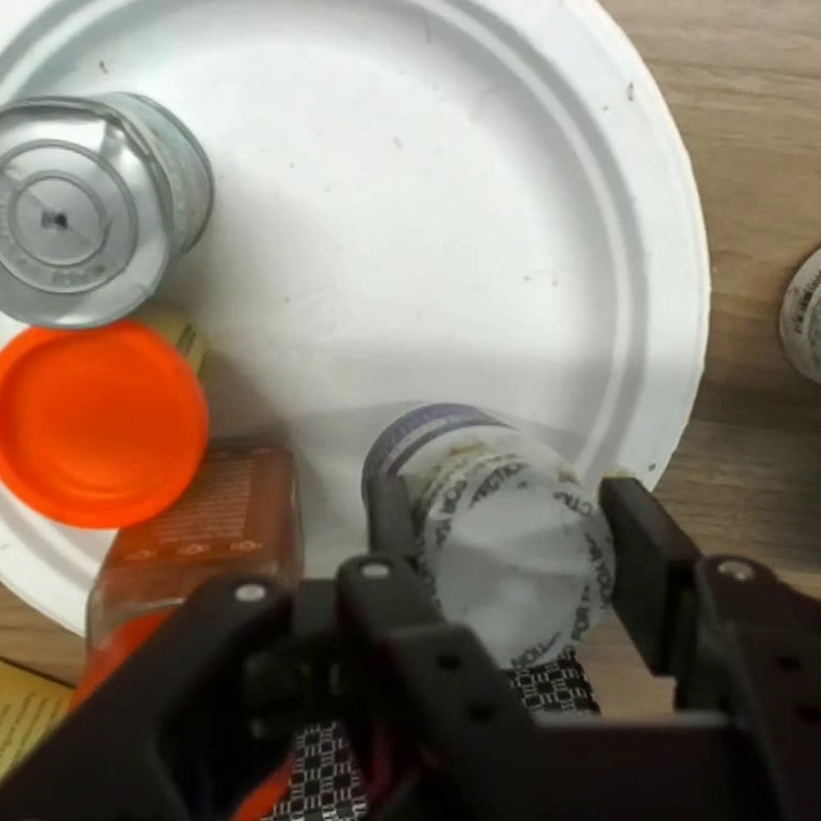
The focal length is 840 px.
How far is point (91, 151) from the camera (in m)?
0.16
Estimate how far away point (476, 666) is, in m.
0.10
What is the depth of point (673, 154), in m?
0.20
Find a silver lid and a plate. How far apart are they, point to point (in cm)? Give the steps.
Silver lid: pixel (55, 184), depth ≈ 15.9 cm
Plate: pixel (449, 252), depth ≈ 22.8 cm
Offset in the image plane ≈ 8.3 cm
Depth offset = 22.8 - 15.9 = 6.9 cm
Straight-line distance = √(offset in the image plane² + depth offset²) = √(8.3² + 6.9²) = 10.8 cm
